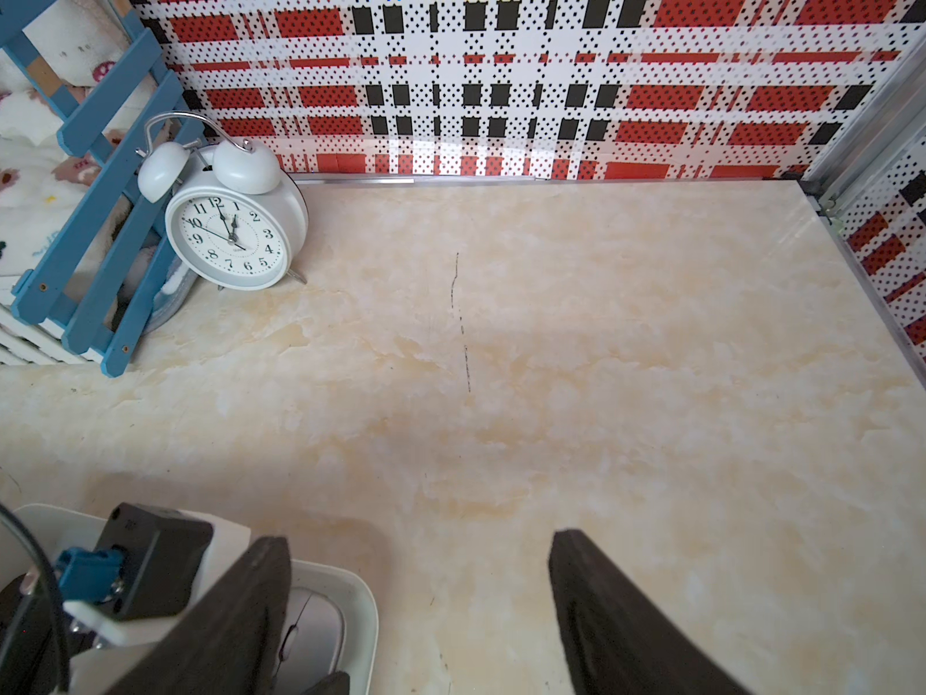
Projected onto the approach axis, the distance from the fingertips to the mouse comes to 0.06 m.
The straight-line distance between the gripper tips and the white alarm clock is 0.32 m.
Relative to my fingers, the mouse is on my left.
